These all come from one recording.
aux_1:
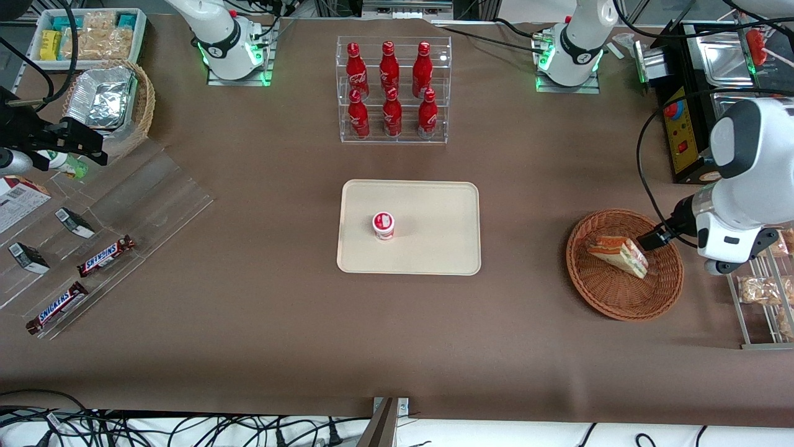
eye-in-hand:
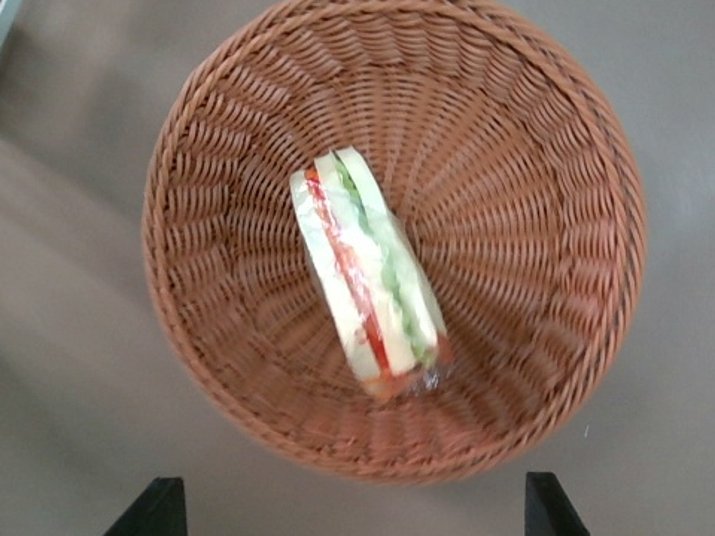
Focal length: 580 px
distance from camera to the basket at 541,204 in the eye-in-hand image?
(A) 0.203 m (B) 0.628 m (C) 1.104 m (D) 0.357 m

D

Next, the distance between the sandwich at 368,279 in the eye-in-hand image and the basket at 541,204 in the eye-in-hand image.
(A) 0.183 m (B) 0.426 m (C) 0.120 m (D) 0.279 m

C

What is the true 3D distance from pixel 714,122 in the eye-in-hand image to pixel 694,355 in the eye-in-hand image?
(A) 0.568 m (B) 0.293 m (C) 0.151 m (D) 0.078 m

C

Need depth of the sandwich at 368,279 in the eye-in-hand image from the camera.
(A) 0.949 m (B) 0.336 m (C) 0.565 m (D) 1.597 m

B

